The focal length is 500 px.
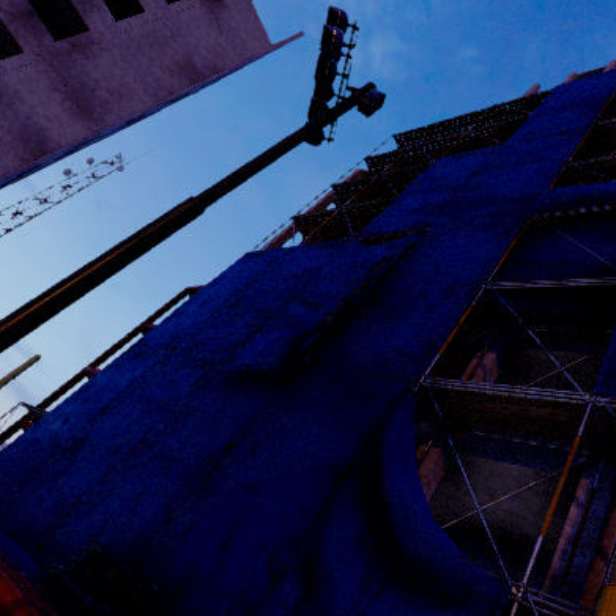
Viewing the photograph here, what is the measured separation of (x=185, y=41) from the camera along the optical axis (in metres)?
34.7

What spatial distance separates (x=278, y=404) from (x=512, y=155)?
15.7 m

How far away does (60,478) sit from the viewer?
54.2 feet

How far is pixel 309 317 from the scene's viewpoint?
17143mm

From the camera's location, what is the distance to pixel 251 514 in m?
10.9

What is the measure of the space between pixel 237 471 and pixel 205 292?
14354 mm

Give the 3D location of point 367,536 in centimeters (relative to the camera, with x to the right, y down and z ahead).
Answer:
(111, 415, 891)

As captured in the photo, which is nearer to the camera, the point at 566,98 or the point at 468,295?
the point at 468,295

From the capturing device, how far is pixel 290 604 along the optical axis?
853cm

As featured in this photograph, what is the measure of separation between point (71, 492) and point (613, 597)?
1464cm

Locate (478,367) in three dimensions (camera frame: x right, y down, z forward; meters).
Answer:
(4.91, 1.73, 13.90)

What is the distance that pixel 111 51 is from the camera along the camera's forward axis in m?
31.6

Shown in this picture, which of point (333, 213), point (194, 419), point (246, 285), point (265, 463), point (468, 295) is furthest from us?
point (333, 213)

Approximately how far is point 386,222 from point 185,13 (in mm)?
22875

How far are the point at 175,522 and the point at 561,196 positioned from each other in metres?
15.2

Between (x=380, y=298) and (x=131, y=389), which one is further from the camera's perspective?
(x=131, y=389)

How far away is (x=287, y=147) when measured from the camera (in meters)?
10.1

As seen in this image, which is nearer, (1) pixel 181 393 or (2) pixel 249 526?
(2) pixel 249 526

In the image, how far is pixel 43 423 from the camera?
69.2ft

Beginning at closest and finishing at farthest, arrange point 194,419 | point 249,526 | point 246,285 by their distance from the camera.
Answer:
point 249,526 → point 194,419 → point 246,285

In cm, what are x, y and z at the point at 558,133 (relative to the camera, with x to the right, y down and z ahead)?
(1112, -773, 2137)

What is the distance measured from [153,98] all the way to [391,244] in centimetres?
2159

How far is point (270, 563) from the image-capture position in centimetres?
956
